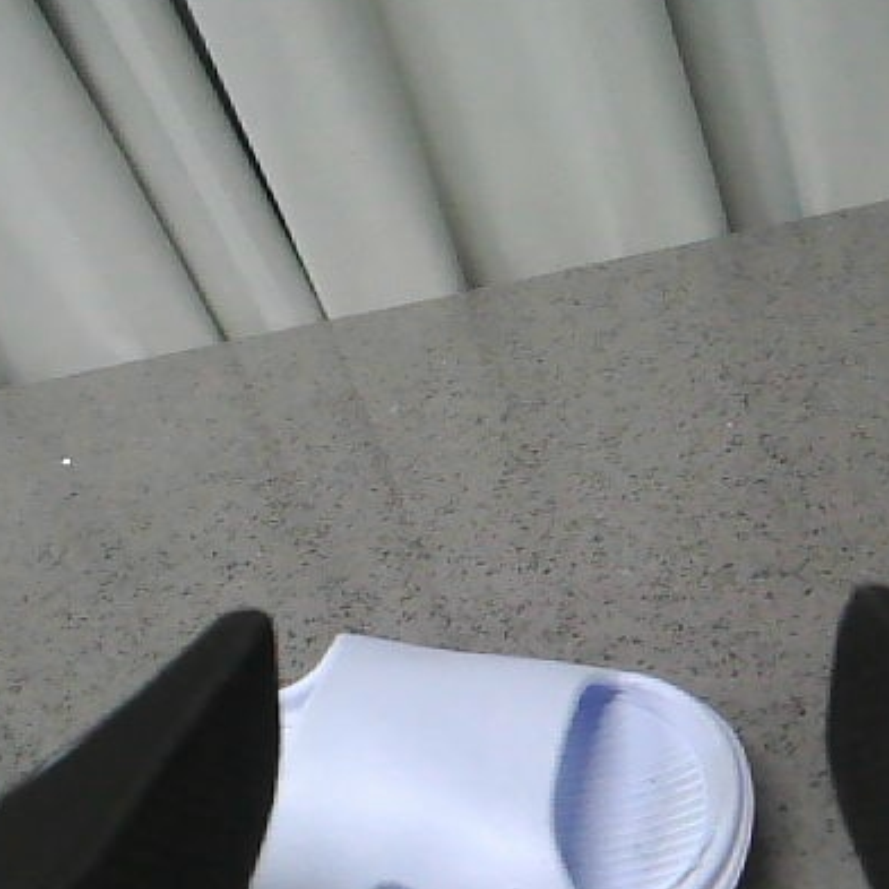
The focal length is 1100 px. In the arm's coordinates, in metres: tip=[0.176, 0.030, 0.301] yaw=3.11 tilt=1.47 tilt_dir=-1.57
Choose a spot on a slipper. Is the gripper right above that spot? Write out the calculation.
Slipper: pixel (471, 797)
Going straight down, the gripper lands: below the image
Error right in the image ~ -0.065 m
Error up in the image ~ 0.121 m
Image right, in the arm's axes = (cos(yaw), sin(yaw)) = (cos(3.11), sin(3.11)) = (-1.000, 0.032)
Image up, in the arm's axes = (-sin(yaw), cos(yaw)) = (-0.032, -1.000)
Move = error right * image right + error up * image up = -0.065 * (-1.000, 0.032) + 0.121 * (-0.032, -1.000) = (0.061, -0.123) m
Goal = tip + move = (0.176, 0.030) + (0.061, -0.123) = (0.237, -0.093) m
Distance to move = sqrt(0.061**2 + (-0.123)**2) = 0.137 m
Lined up (within 0.02 m)? 0.137 >= 0.02, so no
